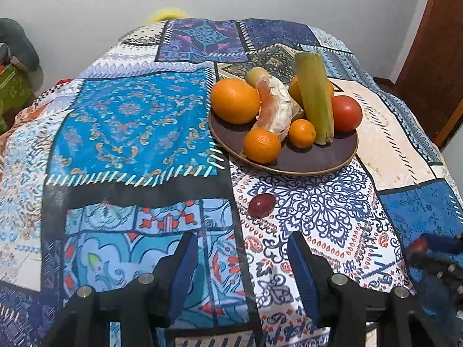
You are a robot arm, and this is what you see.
Is the red tomato at 347,111 neither left of the centre nor in the exact middle of the photo?

yes

If the two vertical halves of the frame changed places, would the red tomato at 347,111 be found to the right of the centre line?

no

Sorting the dark red date-like fruit at 261,204 and the red tomato at 347,111 by pixel row counted from the top, smallest first, which ends up first in the list: the red tomato at 347,111 or the dark red date-like fruit at 261,204?

the red tomato

